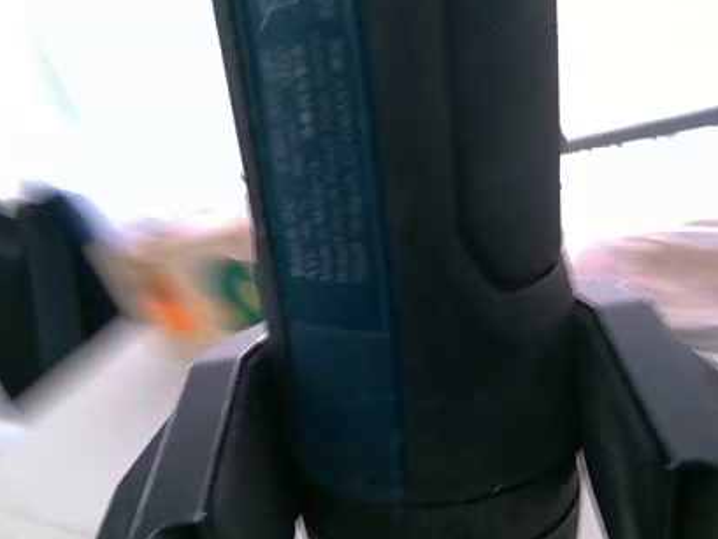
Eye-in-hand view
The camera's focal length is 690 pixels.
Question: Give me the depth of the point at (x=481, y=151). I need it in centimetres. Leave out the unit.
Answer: 6.5

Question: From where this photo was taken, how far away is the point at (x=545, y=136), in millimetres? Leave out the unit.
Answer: 68

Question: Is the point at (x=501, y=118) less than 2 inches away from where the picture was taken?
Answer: No

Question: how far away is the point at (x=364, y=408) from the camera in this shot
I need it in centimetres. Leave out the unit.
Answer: 7.2

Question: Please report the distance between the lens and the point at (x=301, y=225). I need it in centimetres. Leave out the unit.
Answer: 6.8

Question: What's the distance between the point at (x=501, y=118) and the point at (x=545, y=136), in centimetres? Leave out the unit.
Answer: 0.6

